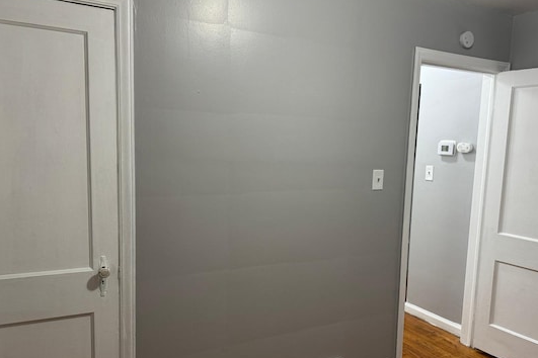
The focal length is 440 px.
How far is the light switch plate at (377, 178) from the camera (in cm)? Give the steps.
Edge pixels: (378, 169), (377, 190)
Physical size ≈ 12.6 cm
Size in the image = √((378 − 377)² + (190 − 169)²) = 21 px
Depth = focal length × physical size ÷ size in the image = 440 × 12.6 ÷ 21 = 264.0 cm
